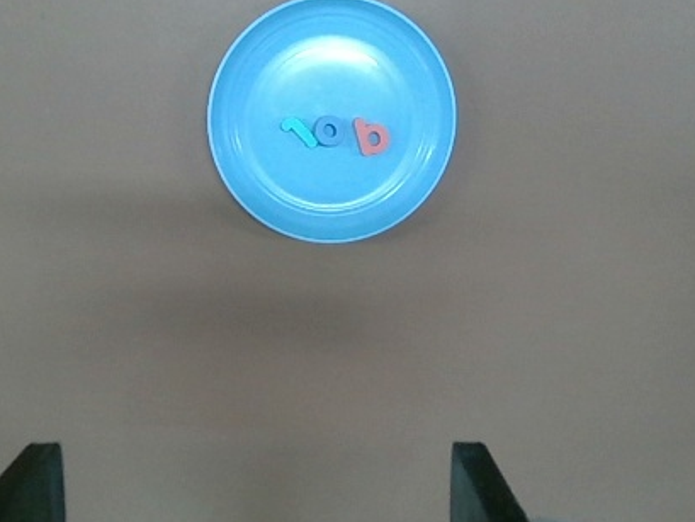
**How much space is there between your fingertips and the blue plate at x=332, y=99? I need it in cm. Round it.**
~41 centimeters.

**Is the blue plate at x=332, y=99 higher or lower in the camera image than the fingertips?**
Higher.

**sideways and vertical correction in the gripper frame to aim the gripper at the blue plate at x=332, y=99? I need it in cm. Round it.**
Right: 4 centimeters, up: 12 centimeters.

